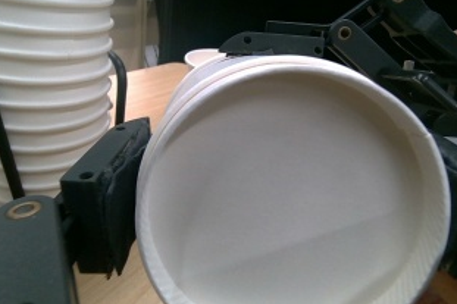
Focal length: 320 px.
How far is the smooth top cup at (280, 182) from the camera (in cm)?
7.6
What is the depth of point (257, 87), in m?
0.077
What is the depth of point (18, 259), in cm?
5.4
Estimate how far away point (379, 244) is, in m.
0.081
